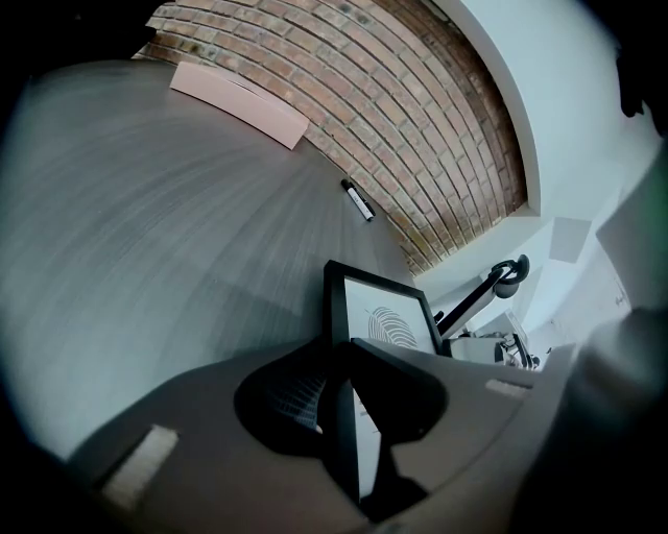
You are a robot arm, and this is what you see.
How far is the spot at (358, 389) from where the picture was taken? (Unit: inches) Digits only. 3.4
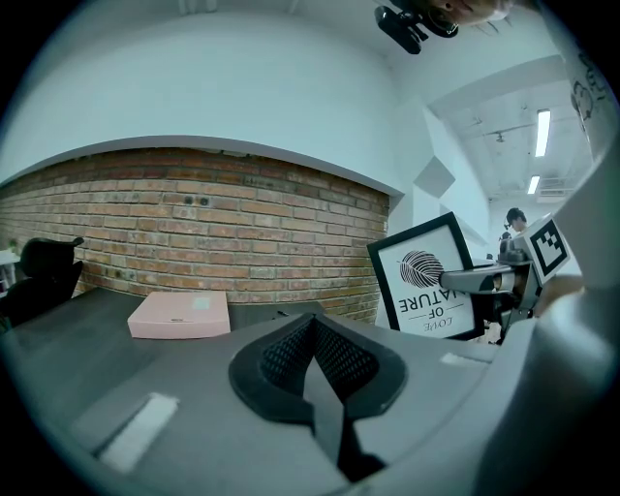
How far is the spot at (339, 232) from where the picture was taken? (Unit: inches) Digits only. 30.8
